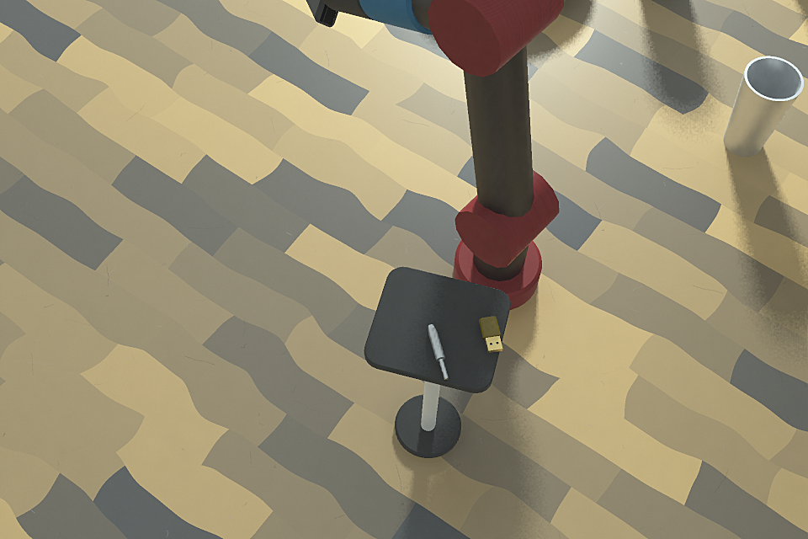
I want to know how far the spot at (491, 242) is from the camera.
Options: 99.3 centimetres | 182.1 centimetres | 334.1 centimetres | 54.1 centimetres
99.3 centimetres
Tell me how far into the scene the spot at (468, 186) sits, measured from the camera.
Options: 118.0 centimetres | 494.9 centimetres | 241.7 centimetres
118.0 centimetres
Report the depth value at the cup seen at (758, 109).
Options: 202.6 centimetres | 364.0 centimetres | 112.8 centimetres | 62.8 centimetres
112.8 centimetres
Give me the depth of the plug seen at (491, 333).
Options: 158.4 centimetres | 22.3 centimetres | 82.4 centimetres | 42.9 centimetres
82.4 centimetres
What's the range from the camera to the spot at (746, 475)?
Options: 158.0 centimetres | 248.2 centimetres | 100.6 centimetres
100.6 centimetres
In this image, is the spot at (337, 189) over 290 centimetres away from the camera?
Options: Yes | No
No
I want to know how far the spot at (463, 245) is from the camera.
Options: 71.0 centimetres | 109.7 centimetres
109.7 centimetres
